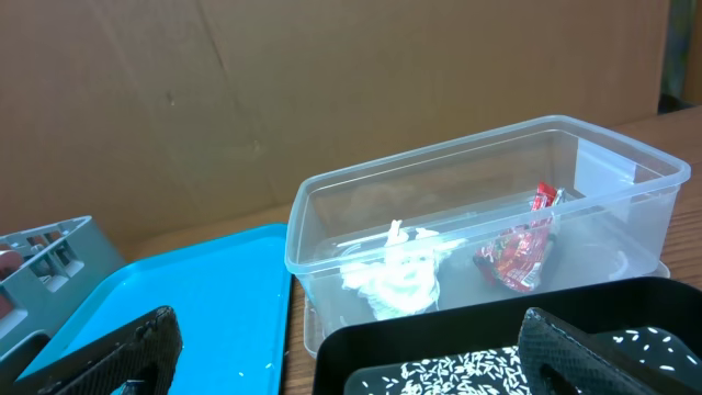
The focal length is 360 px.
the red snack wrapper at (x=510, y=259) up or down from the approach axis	down
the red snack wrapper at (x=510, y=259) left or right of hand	right
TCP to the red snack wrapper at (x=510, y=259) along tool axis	17.0 centimeters
